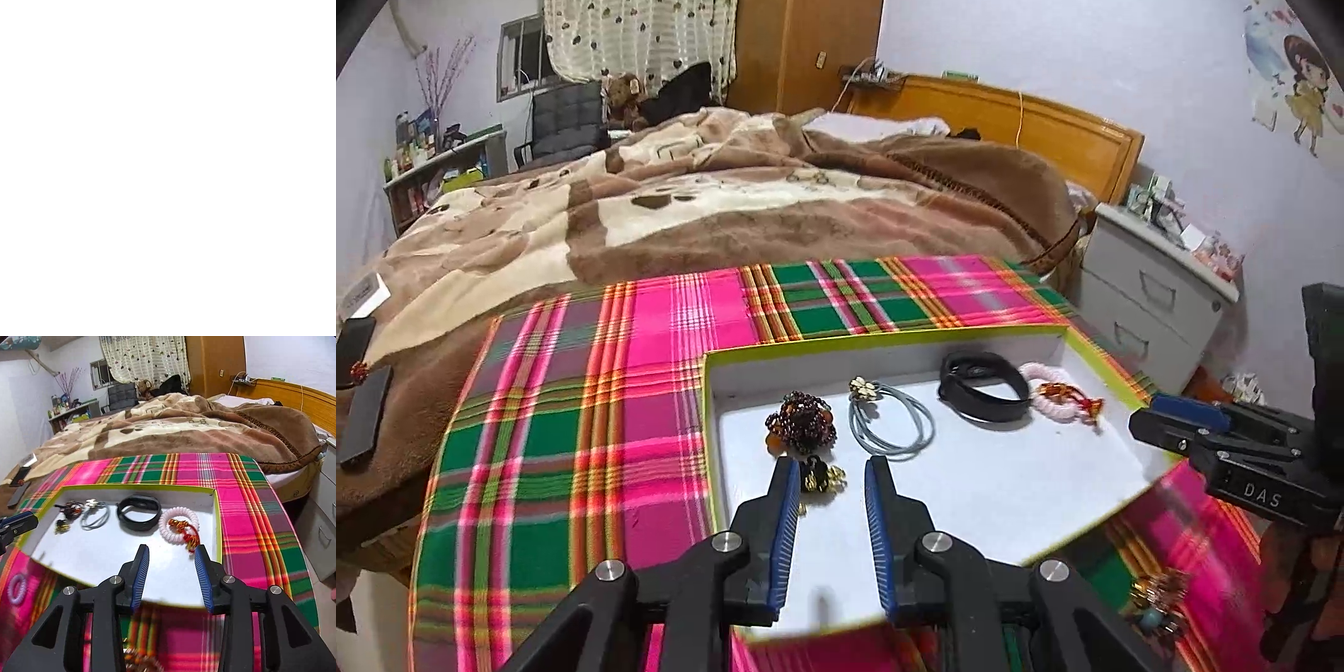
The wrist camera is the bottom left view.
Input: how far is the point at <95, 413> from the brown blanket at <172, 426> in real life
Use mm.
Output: They're about 1957 millimetres apart.
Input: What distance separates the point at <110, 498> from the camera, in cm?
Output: Close to 25.1 centimetres.
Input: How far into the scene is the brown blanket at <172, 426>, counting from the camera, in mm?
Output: Somewhere near 727 millimetres.
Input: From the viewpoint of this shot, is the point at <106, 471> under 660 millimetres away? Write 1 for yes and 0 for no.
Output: 1
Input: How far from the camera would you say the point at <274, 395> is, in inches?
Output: Maybe 36.4 inches.
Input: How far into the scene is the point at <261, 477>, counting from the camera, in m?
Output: 0.277 metres, roughly.
